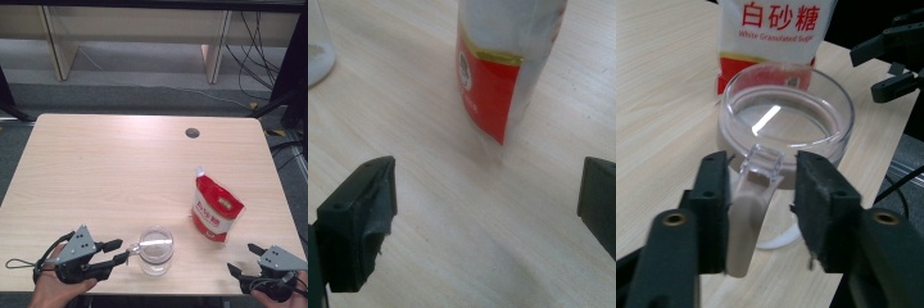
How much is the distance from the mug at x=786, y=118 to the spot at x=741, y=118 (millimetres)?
30 mm.
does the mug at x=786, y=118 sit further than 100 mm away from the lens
Yep.
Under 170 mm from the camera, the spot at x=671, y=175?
Nope.
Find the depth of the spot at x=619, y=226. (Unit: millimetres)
202 mm.
